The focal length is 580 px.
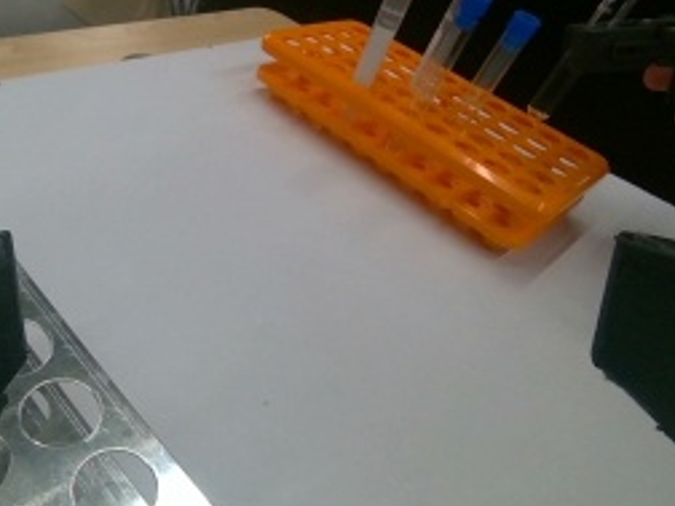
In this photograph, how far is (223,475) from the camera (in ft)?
0.696

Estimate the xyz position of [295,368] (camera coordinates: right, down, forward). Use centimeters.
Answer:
(-2.0, 5.2, 26.3)

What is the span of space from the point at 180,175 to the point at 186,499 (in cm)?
24.6

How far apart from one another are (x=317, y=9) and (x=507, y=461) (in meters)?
1.286

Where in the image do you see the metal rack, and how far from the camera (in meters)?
(79, 456), 0.125 meters

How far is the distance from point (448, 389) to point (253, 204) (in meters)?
0.150

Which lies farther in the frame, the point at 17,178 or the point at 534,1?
the point at 534,1

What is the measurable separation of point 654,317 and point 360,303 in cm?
22.5

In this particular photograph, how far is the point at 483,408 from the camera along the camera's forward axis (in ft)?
0.938

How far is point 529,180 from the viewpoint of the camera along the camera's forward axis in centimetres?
37.8

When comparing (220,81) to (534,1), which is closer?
(220,81)

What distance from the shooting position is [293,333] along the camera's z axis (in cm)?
27.9

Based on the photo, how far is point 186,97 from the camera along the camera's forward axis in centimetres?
41.9

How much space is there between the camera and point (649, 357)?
3.53 inches

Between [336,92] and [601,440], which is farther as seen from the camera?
[336,92]

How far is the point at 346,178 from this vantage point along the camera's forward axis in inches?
15.94

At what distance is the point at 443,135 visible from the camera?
39.9cm

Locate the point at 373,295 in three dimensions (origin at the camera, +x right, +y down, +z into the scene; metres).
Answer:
(0.018, 0.023, 0.320)
